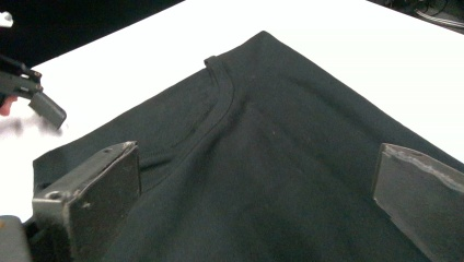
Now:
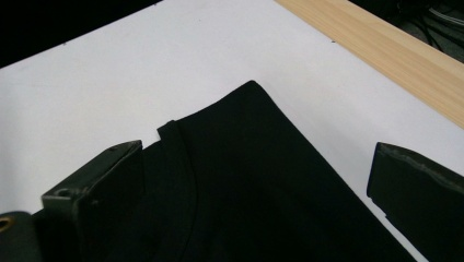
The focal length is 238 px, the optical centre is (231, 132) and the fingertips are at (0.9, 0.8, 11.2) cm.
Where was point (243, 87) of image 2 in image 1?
[257, 36]
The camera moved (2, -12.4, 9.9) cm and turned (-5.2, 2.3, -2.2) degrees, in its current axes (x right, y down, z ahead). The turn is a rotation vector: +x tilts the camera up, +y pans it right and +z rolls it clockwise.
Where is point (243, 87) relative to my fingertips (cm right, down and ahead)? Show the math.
In image 1: (257, 36)
Lens distortion: small
Without the rotation = (257, 36) rotated by (5.2, -2.3, 2.2) degrees = (252, 11)
Shift in y = 11 - 87 = -76 px
Pixels from centre = 11 - 132 = -121 px
Depth = (focal length * move down - pixels from centre * move ahead) / shift = (238 * (-12.4) - (-121) * 9.9) / (-76) = (-2951.2 - (-1197.9)) / (-76) = -1753.3 / (-76) = 23.1 cm
Right of the camera = (x - centre x) * depth / focal length = (243 - 231) * 23.1 / 238 = 1.2 cm
Down from the camera = (y - centre y) * depth / focal length = (87 - 132) * 23.1 / 238 = -4.4 cm
Offset = (right, down, depth) - fingertips = (1.2, -4.4, 23.1) - (0.9, 0.8, 11.2) = (0.3, -5.2, 11.9) cm
Between the fingers? no
